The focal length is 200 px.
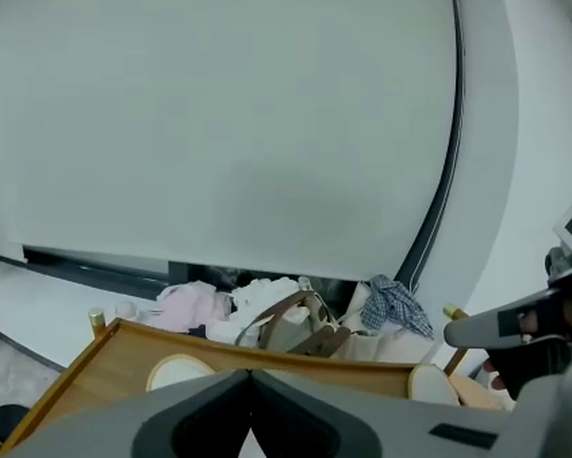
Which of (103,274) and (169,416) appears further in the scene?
(103,274)

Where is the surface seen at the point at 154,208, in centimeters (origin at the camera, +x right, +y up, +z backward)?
(-40.3, 7.8, -56.0)

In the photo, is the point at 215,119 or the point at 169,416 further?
the point at 215,119

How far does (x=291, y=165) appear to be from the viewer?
618mm

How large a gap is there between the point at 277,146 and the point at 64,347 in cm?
98.9

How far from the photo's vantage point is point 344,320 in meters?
0.759

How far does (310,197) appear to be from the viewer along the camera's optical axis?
65.5 cm

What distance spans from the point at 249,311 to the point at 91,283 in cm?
77.3

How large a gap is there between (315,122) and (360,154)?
0.170m

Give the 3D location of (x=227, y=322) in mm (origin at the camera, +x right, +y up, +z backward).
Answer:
(-164, -268, -525)

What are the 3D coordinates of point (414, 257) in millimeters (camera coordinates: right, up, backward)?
(518, -95, -772)

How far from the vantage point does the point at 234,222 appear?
627 millimetres

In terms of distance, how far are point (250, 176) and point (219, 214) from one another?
149 millimetres

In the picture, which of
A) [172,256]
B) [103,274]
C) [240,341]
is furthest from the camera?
[103,274]

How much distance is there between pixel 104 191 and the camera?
0.507m

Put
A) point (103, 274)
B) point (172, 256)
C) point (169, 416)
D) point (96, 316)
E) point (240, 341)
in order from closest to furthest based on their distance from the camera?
point (169, 416) → point (96, 316) → point (240, 341) → point (172, 256) → point (103, 274)

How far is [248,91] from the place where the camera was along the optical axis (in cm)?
54.4

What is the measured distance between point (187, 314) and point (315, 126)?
70.2 cm

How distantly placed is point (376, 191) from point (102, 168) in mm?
896

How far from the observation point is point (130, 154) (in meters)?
0.508

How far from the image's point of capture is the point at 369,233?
734 mm

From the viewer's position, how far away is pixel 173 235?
1.948 feet

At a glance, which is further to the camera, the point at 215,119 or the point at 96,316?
the point at 215,119
